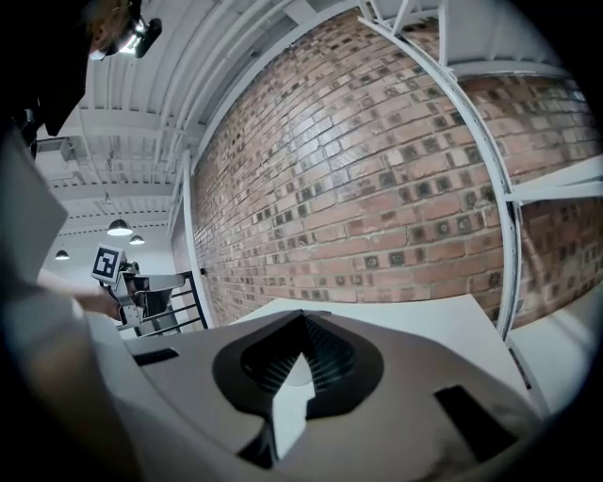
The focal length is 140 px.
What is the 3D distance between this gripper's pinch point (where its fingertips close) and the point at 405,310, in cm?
42.7

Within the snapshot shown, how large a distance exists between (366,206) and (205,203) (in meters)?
1.579

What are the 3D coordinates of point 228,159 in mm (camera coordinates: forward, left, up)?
(968, 584, 629)

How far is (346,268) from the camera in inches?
19.66

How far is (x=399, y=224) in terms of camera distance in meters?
0.382

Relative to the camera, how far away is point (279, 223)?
0.682 metres

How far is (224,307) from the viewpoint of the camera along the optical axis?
1.309m

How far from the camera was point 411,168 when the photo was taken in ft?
1.108

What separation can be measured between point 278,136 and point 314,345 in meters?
0.824

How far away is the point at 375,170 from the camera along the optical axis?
40.4cm

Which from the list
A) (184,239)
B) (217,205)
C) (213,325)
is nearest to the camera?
(217,205)

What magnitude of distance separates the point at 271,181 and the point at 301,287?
0.545 metres

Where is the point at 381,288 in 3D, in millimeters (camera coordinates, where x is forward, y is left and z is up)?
(429, -265, -168)

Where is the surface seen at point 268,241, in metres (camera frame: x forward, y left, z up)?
(0.746, 0.183, -0.014)

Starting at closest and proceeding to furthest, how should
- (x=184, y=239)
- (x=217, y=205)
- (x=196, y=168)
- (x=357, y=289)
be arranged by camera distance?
(x=357, y=289) < (x=217, y=205) < (x=196, y=168) < (x=184, y=239)

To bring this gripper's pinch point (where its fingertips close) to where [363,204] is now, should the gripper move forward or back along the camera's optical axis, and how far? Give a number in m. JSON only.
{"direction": "forward", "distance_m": 0.336}

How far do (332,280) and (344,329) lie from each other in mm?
487

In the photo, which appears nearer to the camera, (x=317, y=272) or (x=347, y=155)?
(x=347, y=155)

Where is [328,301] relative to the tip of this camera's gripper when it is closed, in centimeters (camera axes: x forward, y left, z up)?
(45.1, -11.5, -20.9)

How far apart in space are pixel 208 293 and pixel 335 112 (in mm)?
2200

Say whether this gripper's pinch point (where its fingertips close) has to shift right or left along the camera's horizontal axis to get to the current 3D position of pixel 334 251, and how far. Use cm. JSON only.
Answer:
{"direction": "right", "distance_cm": 12.9}

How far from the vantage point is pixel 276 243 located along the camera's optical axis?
708mm

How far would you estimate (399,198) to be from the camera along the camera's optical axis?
0.373m

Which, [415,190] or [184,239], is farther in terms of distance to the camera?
[184,239]

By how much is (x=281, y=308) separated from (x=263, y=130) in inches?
38.15

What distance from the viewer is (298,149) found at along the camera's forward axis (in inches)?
22.53
